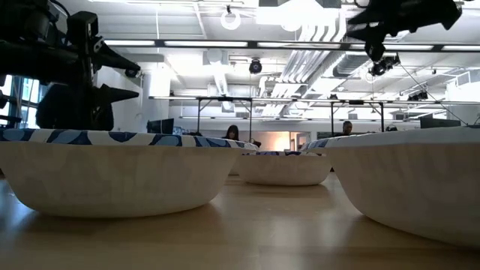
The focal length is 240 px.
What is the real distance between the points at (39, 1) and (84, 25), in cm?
11.9
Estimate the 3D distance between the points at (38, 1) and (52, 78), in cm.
12.2
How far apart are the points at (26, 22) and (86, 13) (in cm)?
9.5
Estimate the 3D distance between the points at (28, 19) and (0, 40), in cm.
5.0
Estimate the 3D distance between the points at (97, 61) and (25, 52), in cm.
10.2
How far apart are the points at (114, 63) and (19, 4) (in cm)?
16.0
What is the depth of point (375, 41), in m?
0.536
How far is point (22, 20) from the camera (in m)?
0.377
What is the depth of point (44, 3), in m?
0.398
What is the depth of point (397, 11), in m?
0.498
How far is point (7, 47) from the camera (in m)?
0.369
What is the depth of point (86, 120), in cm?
44.6
